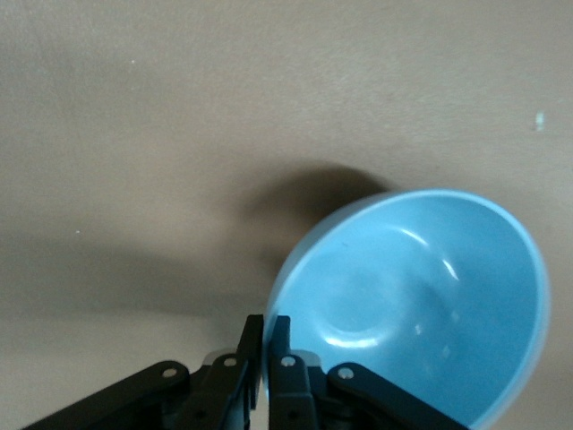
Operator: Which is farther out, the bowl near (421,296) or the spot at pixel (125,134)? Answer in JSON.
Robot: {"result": "bowl near (421,296)"}
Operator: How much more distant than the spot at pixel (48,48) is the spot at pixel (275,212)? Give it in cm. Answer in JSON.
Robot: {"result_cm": 4.3}
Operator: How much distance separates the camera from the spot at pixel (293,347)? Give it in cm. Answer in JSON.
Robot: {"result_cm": 17.7}
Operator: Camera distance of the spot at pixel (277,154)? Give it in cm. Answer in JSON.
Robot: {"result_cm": 16.5}
